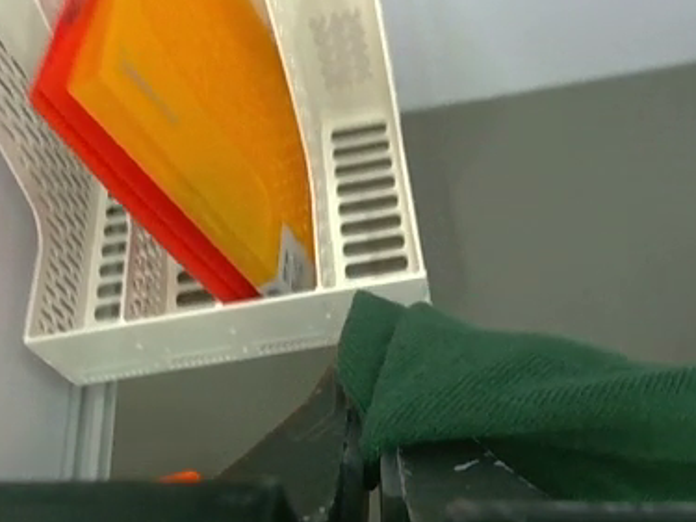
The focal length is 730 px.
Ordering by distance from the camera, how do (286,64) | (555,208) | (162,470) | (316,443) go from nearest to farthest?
(316,443) < (286,64) < (162,470) < (555,208)

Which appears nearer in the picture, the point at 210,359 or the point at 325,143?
the point at 210,359

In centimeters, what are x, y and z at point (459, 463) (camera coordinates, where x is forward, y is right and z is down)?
(8.3, 1.3, 2.3)

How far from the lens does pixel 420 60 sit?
70.9cm

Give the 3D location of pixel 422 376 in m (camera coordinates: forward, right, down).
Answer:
(0.108, 0.011, 0.017)

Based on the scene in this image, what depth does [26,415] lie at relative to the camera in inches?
24.45

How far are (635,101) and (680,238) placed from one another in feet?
0.543

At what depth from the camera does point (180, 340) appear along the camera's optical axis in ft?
1.987

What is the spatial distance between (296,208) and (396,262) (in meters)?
0.108

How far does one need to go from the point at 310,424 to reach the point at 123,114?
0.348m

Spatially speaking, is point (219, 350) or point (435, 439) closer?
point (435, 439)

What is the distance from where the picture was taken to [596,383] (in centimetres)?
10.9

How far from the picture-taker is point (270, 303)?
0.567m

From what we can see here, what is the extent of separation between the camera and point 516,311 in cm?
62.3

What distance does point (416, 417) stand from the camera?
9.8cm

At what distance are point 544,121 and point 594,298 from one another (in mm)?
204

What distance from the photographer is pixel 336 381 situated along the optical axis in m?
0.117

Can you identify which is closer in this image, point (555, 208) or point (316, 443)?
point (316, 443)

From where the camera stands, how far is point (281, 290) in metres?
0.575

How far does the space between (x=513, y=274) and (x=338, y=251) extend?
16.1cm

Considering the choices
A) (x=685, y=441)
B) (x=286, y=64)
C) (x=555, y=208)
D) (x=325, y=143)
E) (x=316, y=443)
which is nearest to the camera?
(x=316, y=443)

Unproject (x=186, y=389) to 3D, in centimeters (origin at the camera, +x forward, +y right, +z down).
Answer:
(63.7, -14.1, 11.2)

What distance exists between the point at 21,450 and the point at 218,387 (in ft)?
0.550
